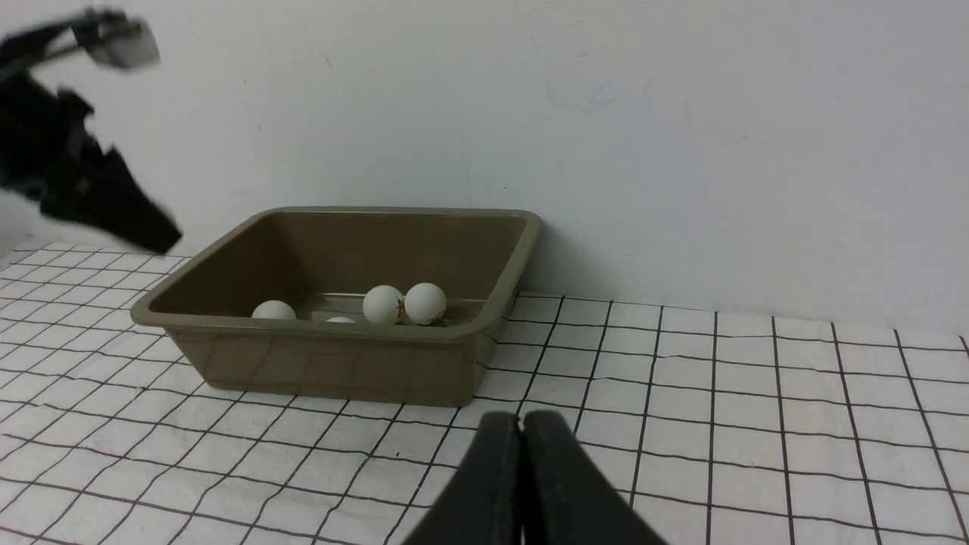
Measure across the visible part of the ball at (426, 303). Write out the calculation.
Actual size ≈ 3.9 cm
Endpoints: (404, 303), (446, 303)
Size in pixels = 446 - 404 = 42 px
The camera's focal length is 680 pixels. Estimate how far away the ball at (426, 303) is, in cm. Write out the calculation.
Depth = focal length · actual size / size in pixels = 680 · 3.9 / 42 = 63.1 cm
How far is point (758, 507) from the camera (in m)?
0.432
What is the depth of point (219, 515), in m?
0.470
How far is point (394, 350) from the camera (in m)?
0.512
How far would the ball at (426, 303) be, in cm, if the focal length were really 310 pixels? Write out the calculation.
Depth = focal length · actual size / size in pixels = 310 · 3.9 / 42 = 28.8 cm
